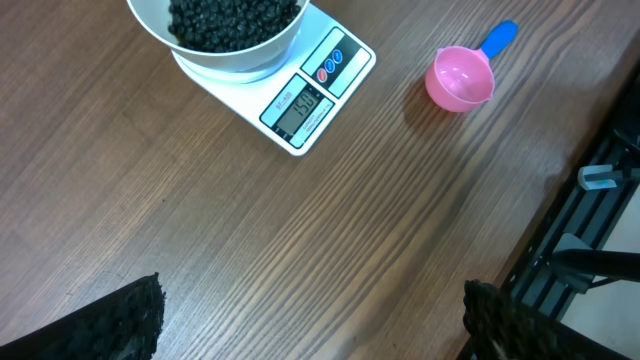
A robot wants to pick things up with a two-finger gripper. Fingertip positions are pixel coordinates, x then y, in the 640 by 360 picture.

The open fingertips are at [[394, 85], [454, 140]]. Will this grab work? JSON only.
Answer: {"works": false, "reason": "slips"}

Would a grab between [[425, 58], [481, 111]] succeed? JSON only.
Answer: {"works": true}

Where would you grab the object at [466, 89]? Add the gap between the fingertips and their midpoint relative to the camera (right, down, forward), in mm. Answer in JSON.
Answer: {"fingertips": [[421, 61], [477, 115]], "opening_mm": 90, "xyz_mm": [150, -108, 377]}

